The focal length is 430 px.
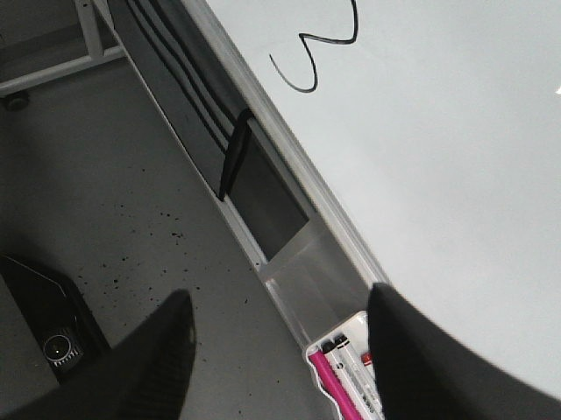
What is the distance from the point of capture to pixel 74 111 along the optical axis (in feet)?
3.88

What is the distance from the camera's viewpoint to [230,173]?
62.1 cm

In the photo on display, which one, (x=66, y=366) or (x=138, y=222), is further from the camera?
(x=138, y=222)

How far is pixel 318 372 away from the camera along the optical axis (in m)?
0.44

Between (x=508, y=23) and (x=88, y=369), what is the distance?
0.27 metres

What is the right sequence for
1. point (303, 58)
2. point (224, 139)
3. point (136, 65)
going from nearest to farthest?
1. point (303, 58)
2. point (224, 139)
3. point (136, 65)

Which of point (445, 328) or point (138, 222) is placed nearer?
point (445, 328)

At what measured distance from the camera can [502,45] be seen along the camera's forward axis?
0.25 meters

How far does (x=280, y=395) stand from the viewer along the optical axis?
106.0cm

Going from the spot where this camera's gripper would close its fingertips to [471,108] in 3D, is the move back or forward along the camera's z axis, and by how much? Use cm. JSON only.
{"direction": "forward", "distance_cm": 15.3}

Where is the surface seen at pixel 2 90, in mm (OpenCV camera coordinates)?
(-718, -281, 1101)

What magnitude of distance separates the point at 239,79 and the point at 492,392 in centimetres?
33.8

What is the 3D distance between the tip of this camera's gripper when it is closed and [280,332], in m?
1.04

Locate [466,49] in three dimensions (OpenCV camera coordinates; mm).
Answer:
(112, -93, 265)

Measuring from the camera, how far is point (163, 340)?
0.09m

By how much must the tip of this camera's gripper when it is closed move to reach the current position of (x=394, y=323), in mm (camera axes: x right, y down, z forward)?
(23, -5, -23)

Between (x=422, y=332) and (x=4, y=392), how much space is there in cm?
76.3

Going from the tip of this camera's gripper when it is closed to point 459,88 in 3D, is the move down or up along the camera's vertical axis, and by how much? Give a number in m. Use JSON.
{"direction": "up", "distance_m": 0.102}

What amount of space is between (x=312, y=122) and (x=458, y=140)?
112 mm

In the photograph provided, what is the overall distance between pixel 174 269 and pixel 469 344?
2.953 feet

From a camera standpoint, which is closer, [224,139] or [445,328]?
[445,328]

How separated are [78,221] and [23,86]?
0.39 m

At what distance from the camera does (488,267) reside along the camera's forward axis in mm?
283

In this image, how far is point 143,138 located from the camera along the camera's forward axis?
1196 millimetres

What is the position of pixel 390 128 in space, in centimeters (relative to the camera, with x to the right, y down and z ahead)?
(7.6, -5.2, 30.5)

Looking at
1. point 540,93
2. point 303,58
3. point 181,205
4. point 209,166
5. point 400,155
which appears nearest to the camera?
point 540,93

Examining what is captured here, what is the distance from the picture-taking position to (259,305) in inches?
44.08
